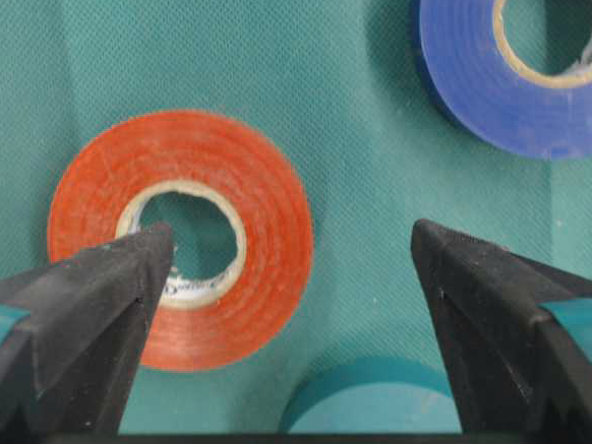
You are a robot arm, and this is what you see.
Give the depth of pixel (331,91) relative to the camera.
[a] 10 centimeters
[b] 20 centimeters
b
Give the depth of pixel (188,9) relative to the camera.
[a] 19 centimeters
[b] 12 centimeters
a
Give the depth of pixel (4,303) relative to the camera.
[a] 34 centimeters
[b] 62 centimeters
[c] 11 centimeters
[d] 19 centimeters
c
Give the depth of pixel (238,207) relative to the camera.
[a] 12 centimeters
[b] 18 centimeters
b
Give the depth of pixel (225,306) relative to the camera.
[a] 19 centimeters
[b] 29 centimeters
a
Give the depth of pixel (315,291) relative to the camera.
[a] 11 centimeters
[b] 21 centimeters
b
